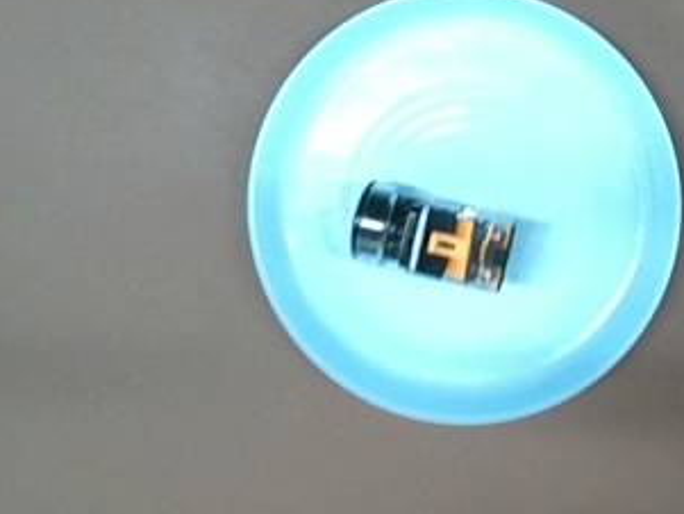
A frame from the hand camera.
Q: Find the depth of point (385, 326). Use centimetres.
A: 39.9 cm
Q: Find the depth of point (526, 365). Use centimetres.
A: 38.5 cm
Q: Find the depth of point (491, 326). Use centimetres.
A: 38.8 cm
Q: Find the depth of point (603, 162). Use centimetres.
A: 36.5 cm
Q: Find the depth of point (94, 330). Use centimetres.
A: 43.7 cm
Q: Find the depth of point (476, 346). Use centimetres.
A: 39.1 cm
